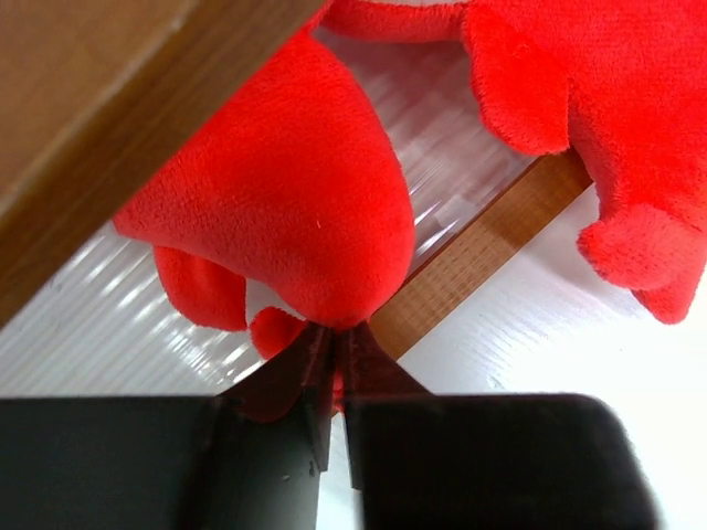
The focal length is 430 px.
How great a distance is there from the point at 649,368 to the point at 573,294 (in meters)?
0.041

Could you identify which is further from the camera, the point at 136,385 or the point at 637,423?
the point at 136,385

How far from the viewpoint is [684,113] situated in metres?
0.109

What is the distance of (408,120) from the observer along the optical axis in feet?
0.597

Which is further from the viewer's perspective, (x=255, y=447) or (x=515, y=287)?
(x=515, y=287)

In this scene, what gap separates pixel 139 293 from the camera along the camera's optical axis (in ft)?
0.653

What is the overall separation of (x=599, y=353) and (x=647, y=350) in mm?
19

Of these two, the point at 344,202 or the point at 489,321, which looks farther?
the point at 489,321

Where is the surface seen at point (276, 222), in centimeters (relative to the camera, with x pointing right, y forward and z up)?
(-2.2, 11.8, 1.3)

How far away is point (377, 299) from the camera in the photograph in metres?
0.128

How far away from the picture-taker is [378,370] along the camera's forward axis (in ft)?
0.297

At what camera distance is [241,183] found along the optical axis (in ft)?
0.382

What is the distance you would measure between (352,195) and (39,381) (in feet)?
0.623

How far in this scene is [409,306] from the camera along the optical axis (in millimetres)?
163

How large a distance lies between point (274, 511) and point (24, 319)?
0.678 feet

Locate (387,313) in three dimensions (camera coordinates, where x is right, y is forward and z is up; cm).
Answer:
(1.1, 16.3, -1.6)

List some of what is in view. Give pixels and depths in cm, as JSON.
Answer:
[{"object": "red monster", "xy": [288, 211], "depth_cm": 11.8}]

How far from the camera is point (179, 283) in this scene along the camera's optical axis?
14.4 centimetres
